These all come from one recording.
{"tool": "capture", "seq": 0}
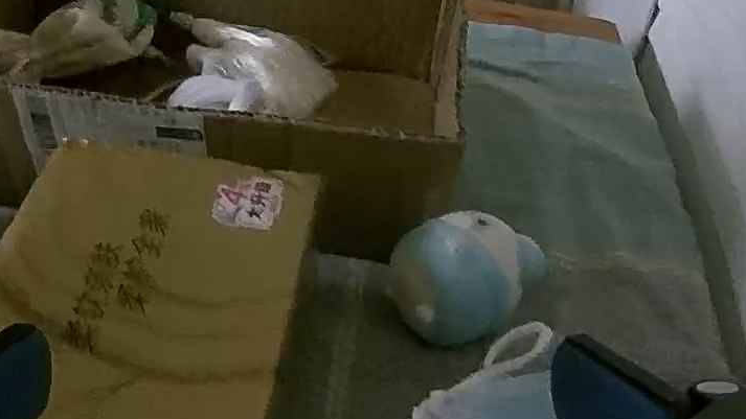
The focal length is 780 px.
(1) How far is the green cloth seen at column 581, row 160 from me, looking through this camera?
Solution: Around 354 mm.
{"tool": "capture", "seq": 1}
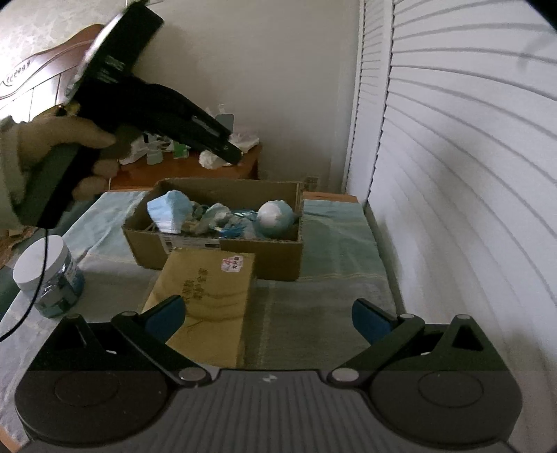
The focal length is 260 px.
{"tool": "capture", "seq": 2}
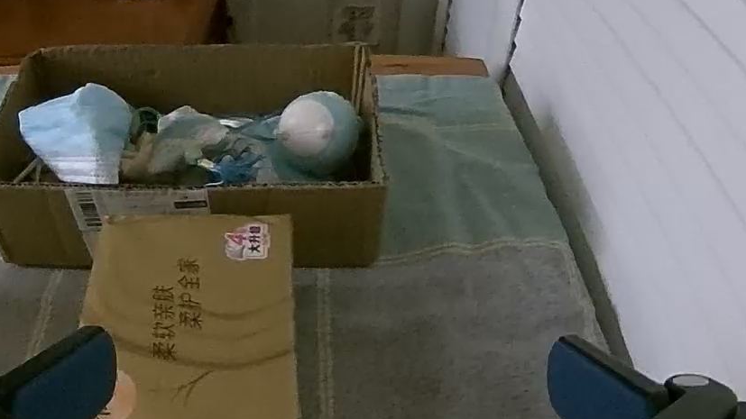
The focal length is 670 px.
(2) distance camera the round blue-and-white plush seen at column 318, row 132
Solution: Its depth is about 367 mm.
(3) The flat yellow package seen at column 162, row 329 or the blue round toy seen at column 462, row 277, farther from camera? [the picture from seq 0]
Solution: My answer is the blue round toy.
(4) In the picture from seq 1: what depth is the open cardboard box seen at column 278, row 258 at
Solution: It's about 289 mm away.
